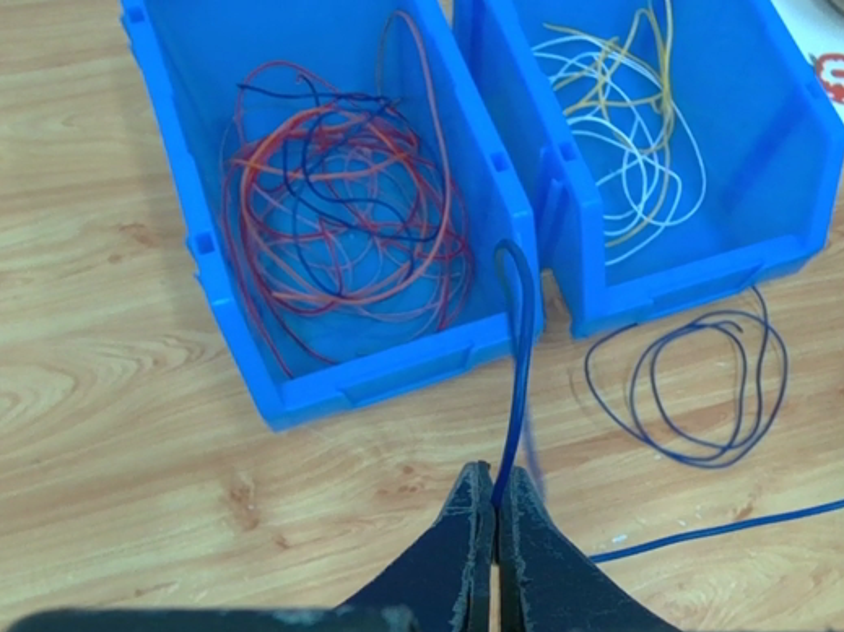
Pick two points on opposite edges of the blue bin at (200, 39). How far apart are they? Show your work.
Actual span ≈ 14.9 cm
Edge pixels: (185, 220), (494, 130)
Span in pixels = √((494 − 185)² + (220 − 130)²) = 322 px
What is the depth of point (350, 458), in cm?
39.8
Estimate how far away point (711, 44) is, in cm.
42.5
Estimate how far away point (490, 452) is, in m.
0.406
